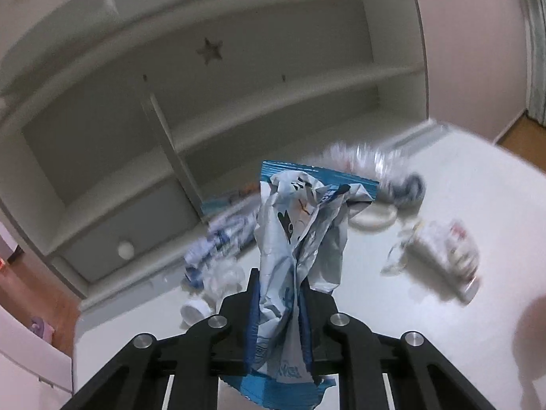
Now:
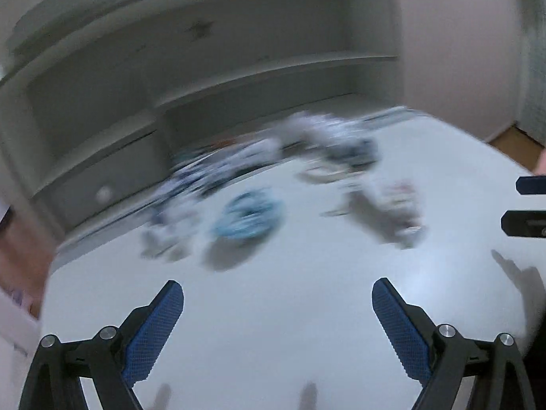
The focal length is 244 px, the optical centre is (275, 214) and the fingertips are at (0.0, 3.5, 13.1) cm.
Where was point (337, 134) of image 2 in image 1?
[381, 171]
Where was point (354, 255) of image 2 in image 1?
[417, 319]
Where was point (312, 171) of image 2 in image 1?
[359, 218]
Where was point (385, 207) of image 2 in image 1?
[443, 262]
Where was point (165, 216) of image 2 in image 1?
[202, 280]
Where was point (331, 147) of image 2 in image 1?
[376, 188]
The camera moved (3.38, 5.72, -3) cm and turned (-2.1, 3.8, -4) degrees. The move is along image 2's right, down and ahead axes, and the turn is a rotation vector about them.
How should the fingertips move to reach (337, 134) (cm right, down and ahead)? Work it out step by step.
Same point in image 1: (381, 171)
Lens distortion: too large to triangulate
Depth ≈ 32.7 cm
Right of the camera ≈ 8.9 cm
Down from the camera ≈ -11.4 cm
From the fingertips = (right, down, depth) - fingertips = (8.9, -11.4, 32.7) - (0.0, 3.5, 13.1) = (8.9, -14.9, 19.6) cm
Between the fingers? no
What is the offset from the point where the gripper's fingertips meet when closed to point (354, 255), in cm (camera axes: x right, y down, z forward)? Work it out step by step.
Same point in image 1: (417, 319)
Lens distortion: too large to triangulate
Depth ≈ 22.0 cm
Right of the camera ≈ 7.4 cm
Down from the camera ≈ 3.8 cm
From the fingertips = (right, down, depth) - fingertips = (7.4, 3.8, 22.0) - (0.0, 3.5, 13.1) = (7.4, 0.3, 8.9) cm
Between the fingers? no
